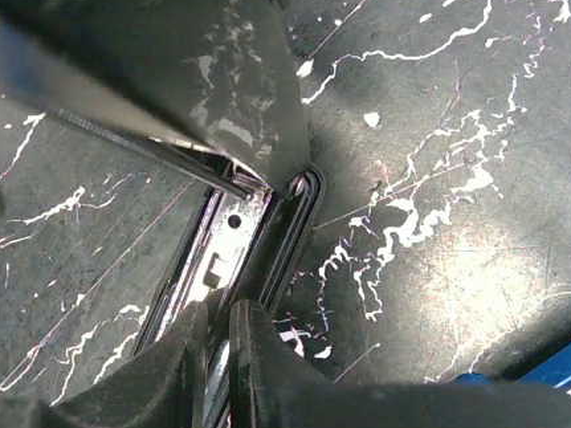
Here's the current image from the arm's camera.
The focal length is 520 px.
Q1. Give the depth of the spot at pixel (x=375, y=48) relative to the camera.
A1. Roughly 16.7 centimeters.

Q2. Compute the depth of the spot at pixel (x=62, y=175) in camera coordinates.
A2. 18.5 centimeters, roughly.

Q3. How far do you reckon the spot at pixel (x=273, y=214) is from the spot at pixel (x=62, y=175)?
A3. It's about 8.1 centimeters.

